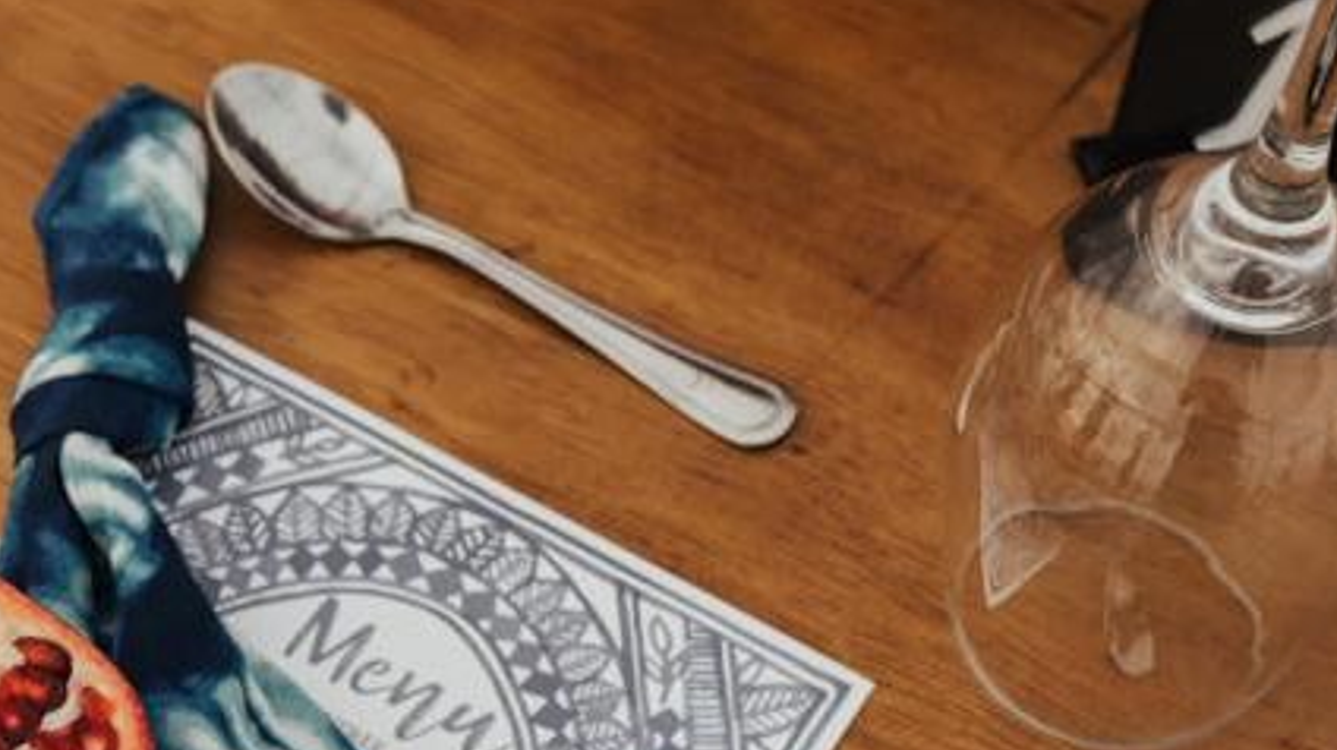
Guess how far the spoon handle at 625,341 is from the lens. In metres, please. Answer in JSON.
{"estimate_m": 0.860}

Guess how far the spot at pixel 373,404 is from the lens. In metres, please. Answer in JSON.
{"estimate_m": 0.857}

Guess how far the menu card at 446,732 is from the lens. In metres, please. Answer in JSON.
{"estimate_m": 0.810}

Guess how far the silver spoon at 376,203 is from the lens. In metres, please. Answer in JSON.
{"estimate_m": 0.880}

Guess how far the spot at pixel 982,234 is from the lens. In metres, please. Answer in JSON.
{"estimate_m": 0.882}

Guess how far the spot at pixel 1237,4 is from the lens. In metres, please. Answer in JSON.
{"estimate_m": 0.851}

